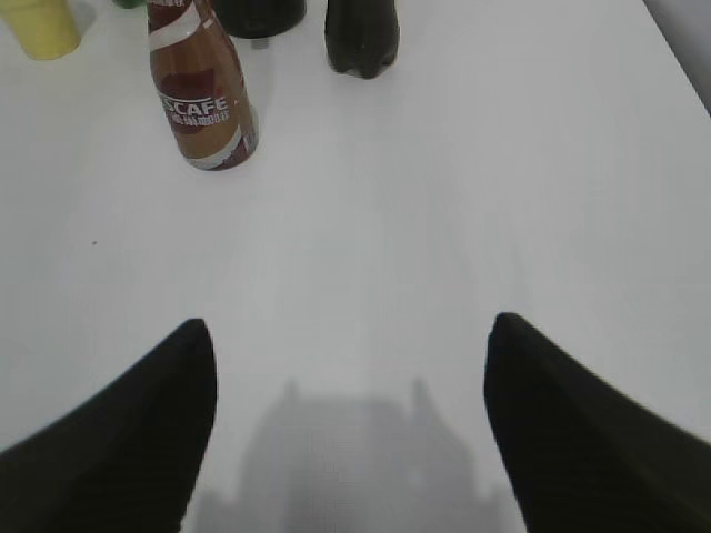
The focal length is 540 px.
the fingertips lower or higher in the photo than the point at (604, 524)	higher
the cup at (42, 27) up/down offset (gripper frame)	5.2 cm up
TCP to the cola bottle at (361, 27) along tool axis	31.3 cm
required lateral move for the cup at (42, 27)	left
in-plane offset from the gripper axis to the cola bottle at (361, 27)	1.2 cm right, 5.4 cm up
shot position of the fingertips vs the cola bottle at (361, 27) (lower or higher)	lower
